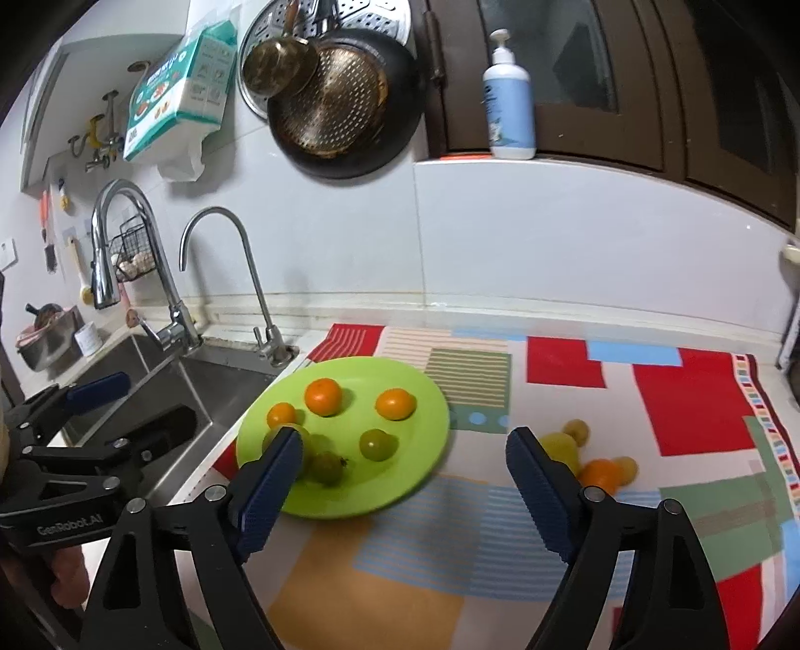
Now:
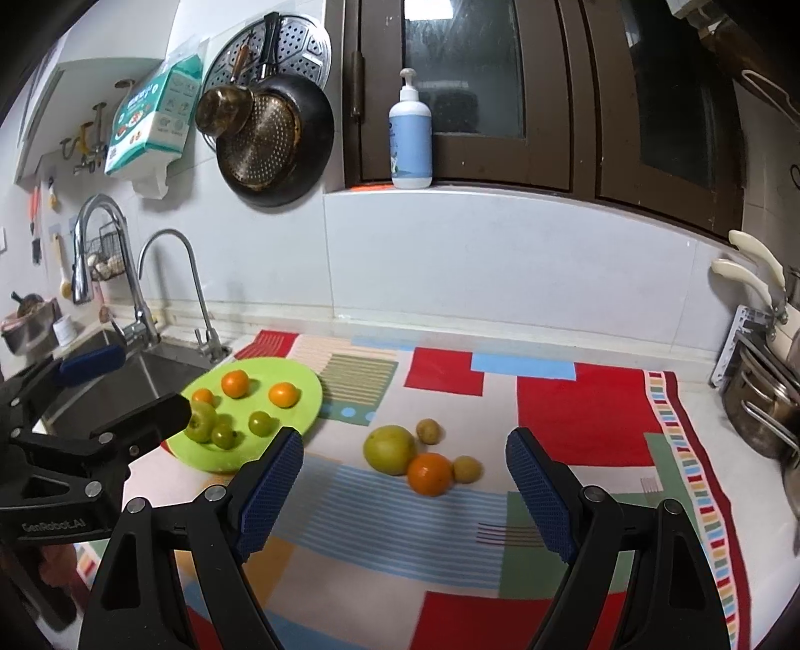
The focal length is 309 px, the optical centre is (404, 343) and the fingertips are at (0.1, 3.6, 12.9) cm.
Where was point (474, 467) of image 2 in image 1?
[633, 467]
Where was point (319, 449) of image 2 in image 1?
[458, 469]
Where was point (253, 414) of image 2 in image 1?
[365, 435]
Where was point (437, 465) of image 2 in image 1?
[611, 472]
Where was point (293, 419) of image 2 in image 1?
[415, 435]
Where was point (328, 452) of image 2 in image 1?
[470, 471]
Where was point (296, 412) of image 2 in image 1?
[417, 425]
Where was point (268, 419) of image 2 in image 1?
[385, 438]
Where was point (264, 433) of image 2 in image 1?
[381, 457]
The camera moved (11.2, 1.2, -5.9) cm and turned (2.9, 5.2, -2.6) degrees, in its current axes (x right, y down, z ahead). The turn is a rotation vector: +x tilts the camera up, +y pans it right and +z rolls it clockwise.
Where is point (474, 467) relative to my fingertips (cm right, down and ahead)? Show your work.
In image 1: (633, 467)
Lens distortion: too large to triangulate
Depth by eye ≈ 26.8 cm
Right of the camera ≈ 6.6 cm
Down from the camera ≈ 11.6 cm
From the fingertips = (right, down, depth) − fingertips = (6.6, 11.6, 26.8) − (0.1, 3.6, 12.9) = (6.5, 8.0, 13.9) cm
Between the fingers? no
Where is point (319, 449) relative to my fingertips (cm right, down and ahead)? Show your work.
In image 1: (458, 469)
Lens distortion: too large to triangulate
Depth by eye ≈ 31.2 cm
Right of the camera ≈ -9.3 cm
Down from the camera ≈ 11.4 cm
From the fingertips = (right, down, depth) − fingertips = (-9.3, 11.4, 31.2) − (0.1, 3.6, 12.9) = (-9.4, 7.8, 18.3) cm
Between the fingers? no
